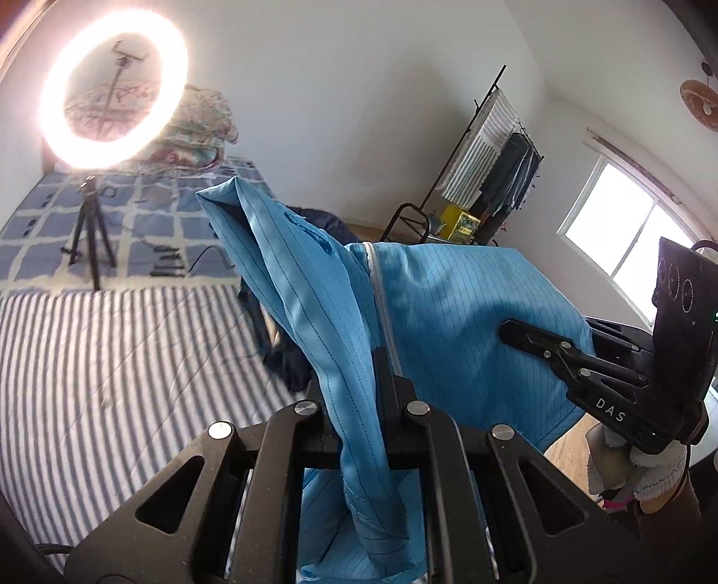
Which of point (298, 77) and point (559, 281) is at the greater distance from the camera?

Point (559, 281), by depth.

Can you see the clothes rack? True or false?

true

